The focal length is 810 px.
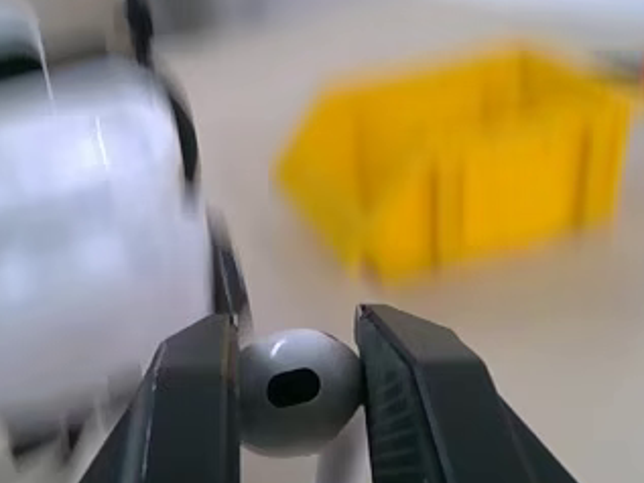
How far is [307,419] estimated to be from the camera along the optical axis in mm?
93

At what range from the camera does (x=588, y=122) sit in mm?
433

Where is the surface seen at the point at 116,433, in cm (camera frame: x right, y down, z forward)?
(-1.8, 1.7, 7.0)

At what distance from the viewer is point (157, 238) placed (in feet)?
0.432

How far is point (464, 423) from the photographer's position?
0.070 m

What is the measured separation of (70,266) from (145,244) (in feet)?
0.042

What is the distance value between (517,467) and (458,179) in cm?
35.8

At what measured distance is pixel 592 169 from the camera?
1.477 feet

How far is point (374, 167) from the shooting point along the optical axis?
522mm

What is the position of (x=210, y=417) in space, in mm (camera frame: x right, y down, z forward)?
(-10, 15, 68)

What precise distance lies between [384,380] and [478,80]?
1.549 feet

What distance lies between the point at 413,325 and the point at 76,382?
0.069m

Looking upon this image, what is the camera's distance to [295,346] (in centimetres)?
9.4

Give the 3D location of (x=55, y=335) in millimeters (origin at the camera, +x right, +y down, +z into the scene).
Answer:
(-44, 15, 128)

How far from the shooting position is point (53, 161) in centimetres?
12.8

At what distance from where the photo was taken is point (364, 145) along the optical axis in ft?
1.680
